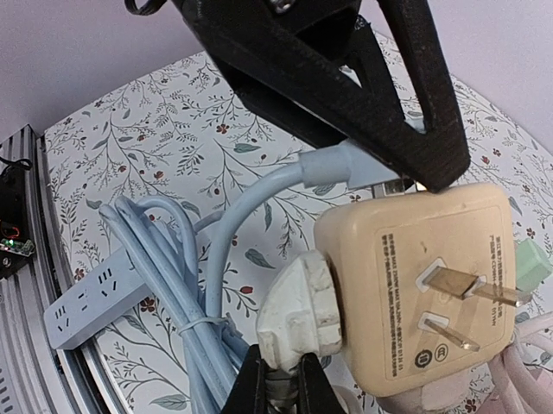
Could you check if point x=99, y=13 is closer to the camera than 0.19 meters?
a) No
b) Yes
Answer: a
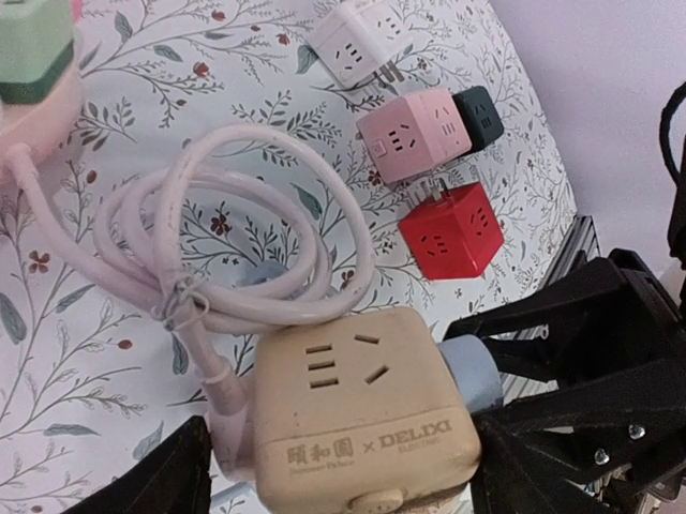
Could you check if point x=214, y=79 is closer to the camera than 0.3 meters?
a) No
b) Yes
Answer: b
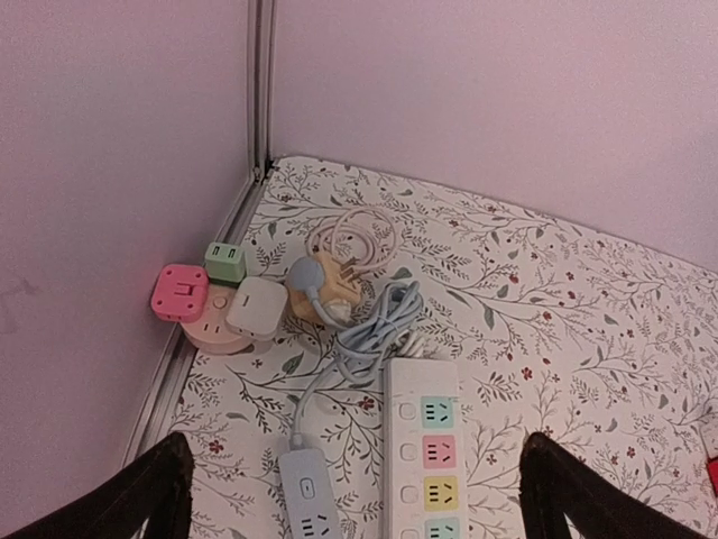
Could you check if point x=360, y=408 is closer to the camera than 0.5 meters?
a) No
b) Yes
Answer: b
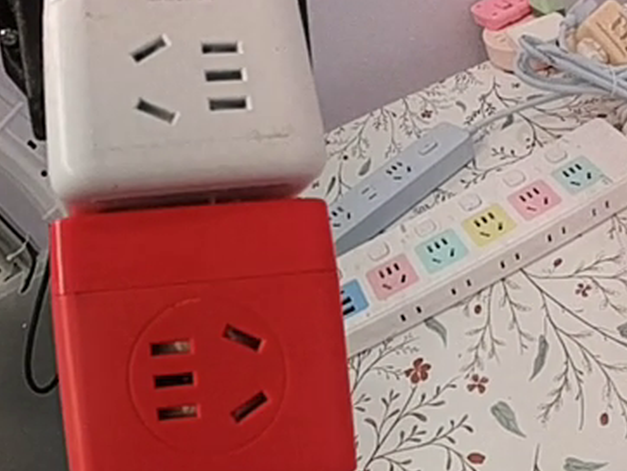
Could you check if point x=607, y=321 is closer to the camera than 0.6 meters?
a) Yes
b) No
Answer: a
